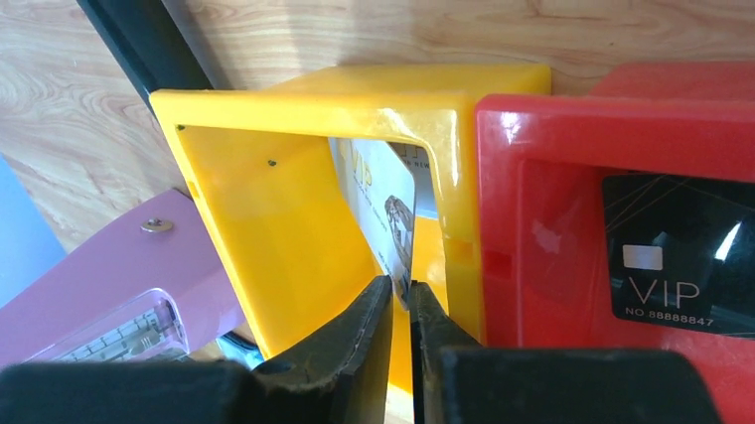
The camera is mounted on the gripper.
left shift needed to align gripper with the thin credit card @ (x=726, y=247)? No.
